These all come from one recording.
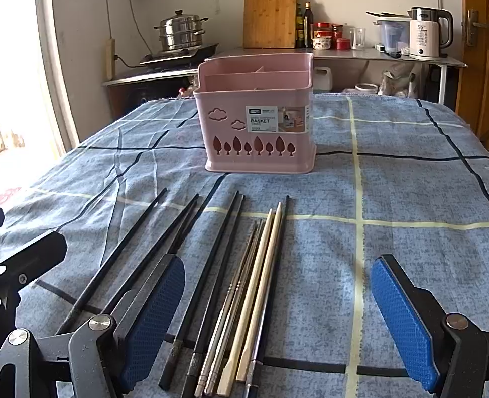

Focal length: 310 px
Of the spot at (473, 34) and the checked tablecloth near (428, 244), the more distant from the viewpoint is the spot at (473, 34).
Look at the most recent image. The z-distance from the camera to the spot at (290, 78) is 370 mm.
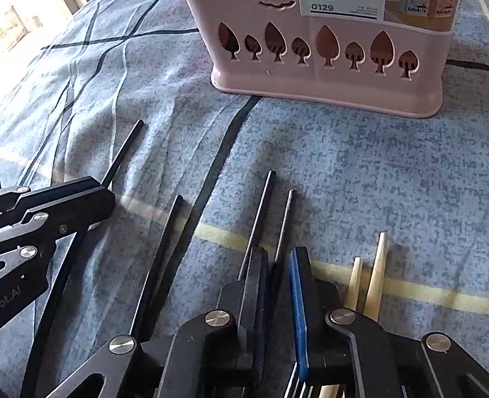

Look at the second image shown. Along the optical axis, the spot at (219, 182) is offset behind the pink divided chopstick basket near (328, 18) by 33 mm.
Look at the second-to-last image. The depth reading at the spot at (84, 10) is 1255 mm.
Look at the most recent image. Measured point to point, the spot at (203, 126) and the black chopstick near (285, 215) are 75 mm apart.
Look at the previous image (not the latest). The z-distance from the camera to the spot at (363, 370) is 163 mm.
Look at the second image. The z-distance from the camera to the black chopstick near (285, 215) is 137 mm.
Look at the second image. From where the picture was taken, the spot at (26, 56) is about 2331 mm away.
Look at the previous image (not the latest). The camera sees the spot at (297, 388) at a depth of 162 mm.
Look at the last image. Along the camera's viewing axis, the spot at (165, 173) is 166 mm out.
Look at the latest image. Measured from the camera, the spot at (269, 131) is 160 mm away.
